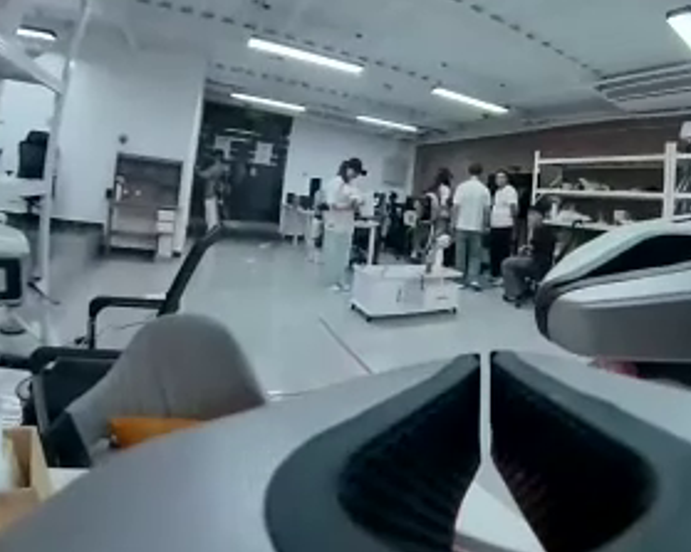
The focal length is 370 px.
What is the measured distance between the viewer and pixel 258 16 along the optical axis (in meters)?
3.487

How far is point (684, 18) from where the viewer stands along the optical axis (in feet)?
4.369

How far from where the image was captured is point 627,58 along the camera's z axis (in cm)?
263.3

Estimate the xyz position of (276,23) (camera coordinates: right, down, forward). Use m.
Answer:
(-0.915, -2.636, 3.606)

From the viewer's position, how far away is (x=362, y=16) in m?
3.115

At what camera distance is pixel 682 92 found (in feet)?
8.310

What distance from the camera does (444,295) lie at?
3722mm

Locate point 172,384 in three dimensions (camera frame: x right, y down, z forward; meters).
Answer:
(-0.442, 0.282, 1.001)

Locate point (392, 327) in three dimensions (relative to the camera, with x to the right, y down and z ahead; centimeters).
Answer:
(40.5, 47.0, 344.6)

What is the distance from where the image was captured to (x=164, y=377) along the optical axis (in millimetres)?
998

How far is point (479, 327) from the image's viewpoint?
3454 mm

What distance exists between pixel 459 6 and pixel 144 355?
321.4 cm

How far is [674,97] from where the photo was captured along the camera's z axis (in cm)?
271.2
